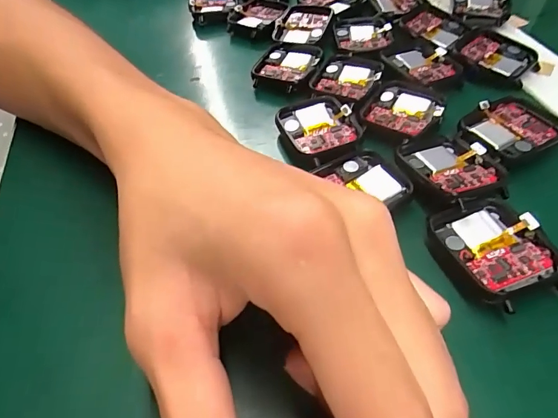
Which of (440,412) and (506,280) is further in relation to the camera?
(506,280)

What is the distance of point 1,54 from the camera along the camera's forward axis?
0.211 meters

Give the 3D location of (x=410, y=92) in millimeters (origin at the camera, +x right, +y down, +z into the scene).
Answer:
(73, -65, 230)

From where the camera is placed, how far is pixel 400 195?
0.611ft

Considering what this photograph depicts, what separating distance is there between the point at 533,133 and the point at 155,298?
7.61 inches

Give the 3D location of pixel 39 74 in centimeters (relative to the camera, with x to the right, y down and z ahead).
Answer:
(-11.6, -6.5, 19.3)

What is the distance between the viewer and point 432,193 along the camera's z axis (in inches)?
7.06

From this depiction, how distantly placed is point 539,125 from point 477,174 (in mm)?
53

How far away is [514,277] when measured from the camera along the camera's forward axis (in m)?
0.155

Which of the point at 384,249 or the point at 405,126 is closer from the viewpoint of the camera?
the point at 384,249

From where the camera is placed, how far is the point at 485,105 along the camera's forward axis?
21.3cm

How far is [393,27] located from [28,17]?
0.732ft

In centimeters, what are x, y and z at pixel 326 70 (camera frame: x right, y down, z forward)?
(2.9, -8.4, 25.0)

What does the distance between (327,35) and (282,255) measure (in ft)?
0.743

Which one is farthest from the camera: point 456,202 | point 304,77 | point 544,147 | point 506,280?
point 304,77

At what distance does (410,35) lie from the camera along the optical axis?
0.868ft

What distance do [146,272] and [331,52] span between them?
0.643ft

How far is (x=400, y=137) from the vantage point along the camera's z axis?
206mm

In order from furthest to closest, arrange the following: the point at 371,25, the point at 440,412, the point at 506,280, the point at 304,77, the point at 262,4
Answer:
the point at 262,4 → the point at 371,25 → the point at 304,77 → the point at 506,280 → the point at 440,412

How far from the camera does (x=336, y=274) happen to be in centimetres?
9.3

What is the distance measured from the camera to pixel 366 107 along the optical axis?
223 mm

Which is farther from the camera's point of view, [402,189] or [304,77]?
[304,77]

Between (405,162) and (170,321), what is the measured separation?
0.130 metres
